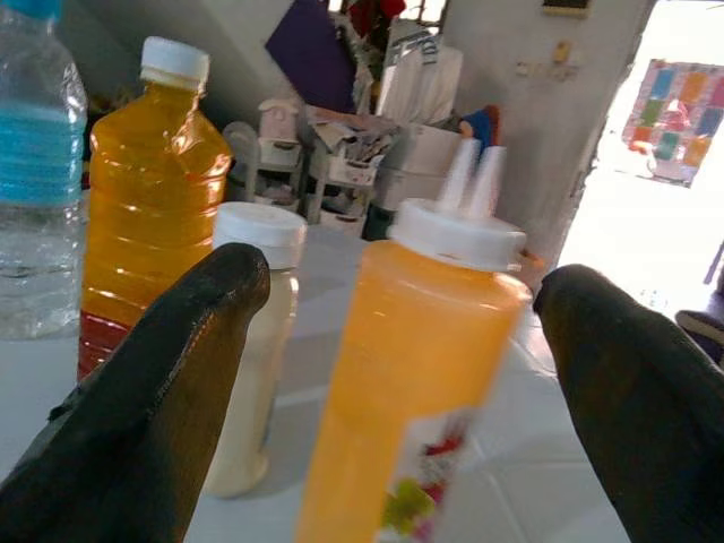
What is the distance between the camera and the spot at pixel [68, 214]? It's about 29.5 centimetres away.
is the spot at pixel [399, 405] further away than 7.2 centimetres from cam Yes.
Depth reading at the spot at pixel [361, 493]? The spot at pixel [361, 493] sits about 16.5 centimetres away.
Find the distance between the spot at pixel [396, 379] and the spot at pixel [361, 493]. Close to 5.0 centimetres.
